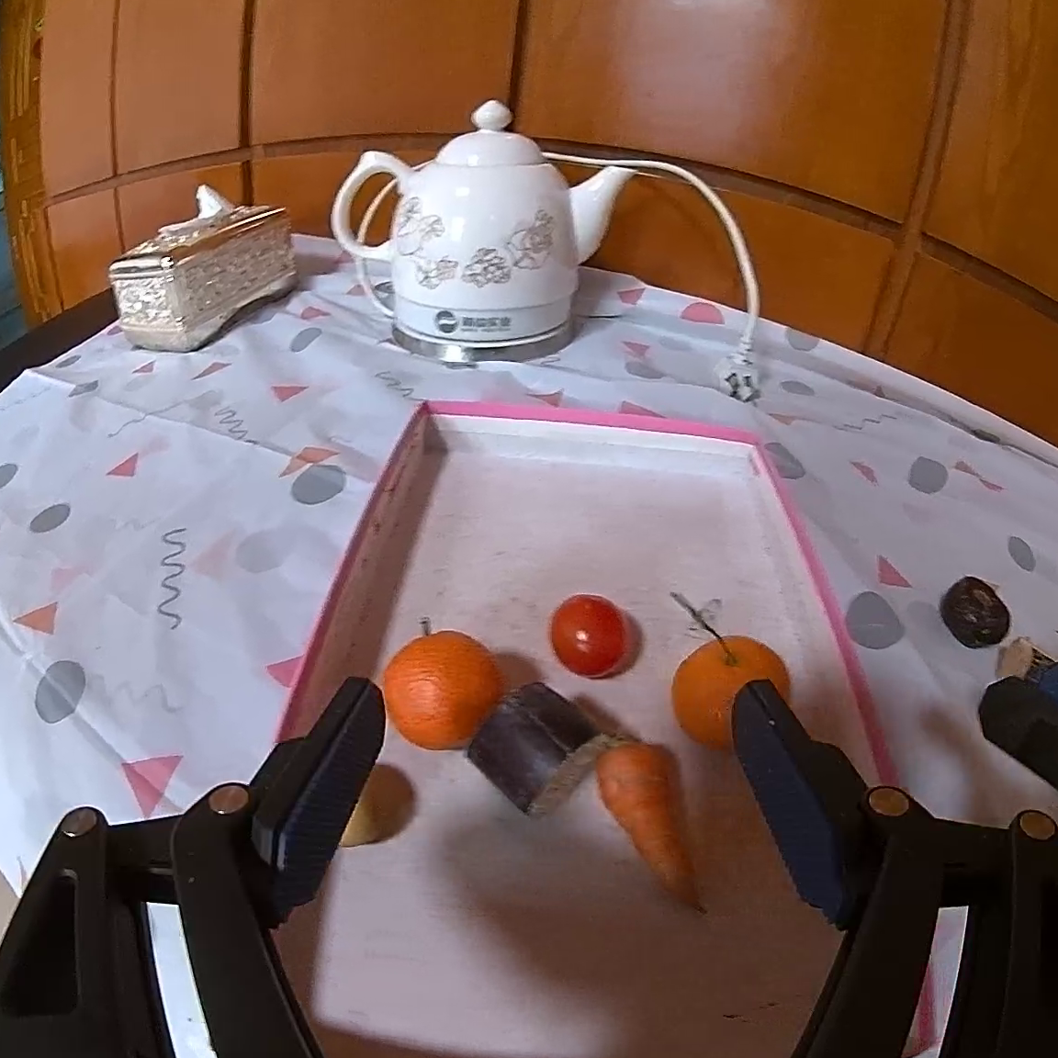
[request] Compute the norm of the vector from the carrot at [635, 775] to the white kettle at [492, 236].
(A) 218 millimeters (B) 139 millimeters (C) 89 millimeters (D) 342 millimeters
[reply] D
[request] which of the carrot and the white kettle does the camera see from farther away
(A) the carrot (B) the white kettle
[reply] B
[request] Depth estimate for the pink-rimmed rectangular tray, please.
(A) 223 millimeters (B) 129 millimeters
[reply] B
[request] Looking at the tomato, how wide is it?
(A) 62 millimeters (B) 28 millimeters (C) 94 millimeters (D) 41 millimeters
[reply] B
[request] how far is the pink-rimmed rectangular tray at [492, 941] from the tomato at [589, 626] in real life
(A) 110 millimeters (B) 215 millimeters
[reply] A
